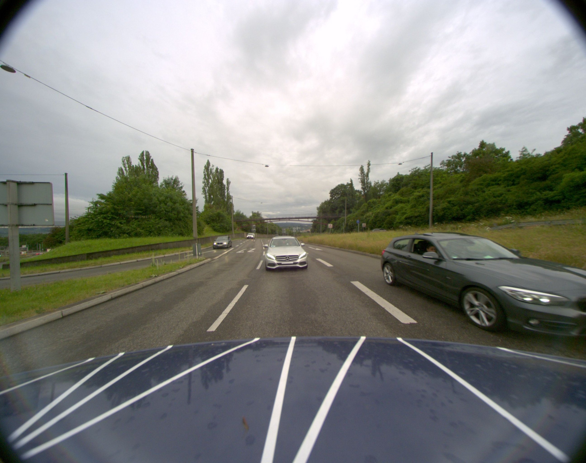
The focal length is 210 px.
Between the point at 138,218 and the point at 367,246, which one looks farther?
the point at 138,218

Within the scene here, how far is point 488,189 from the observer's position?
2538 cm

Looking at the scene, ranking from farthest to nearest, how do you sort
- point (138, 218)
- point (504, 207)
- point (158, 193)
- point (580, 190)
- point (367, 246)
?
point (158, 193)
point (138, 218)
point (504, 207)
point (580, 190)
point (367, 246)

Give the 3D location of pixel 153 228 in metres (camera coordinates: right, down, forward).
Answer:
(-17.28, -0.59, 25.28)

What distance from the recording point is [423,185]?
4584cm

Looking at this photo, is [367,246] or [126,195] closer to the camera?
[367,246]

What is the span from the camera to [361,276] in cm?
762

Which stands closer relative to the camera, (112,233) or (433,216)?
(112,233)

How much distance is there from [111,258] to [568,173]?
39.5 metres

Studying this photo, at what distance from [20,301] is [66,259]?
15120mm

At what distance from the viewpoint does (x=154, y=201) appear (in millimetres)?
25469

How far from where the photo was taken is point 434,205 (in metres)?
30.6

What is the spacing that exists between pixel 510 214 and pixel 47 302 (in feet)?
107

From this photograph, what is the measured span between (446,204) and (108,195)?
44.7 meters

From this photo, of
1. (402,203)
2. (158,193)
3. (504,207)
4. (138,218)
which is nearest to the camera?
(504,207)

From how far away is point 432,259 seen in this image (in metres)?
5.35

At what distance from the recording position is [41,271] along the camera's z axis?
557 inches

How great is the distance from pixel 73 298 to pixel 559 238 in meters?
14.0

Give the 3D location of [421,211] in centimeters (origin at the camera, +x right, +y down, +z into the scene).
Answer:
(2080, -369, 3350)

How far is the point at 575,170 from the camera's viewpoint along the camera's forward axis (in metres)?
18.7

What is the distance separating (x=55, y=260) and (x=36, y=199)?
525 inches

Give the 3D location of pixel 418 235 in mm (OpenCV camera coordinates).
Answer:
(8388, 96, 13883)

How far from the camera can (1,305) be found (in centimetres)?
501
